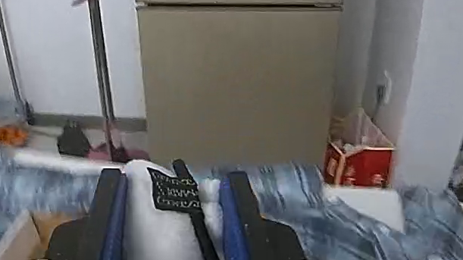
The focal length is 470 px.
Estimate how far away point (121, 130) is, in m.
1.93
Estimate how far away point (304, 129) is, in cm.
124.4
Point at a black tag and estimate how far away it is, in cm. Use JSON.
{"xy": [170, 192], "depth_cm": 11.3}
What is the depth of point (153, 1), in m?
1.17
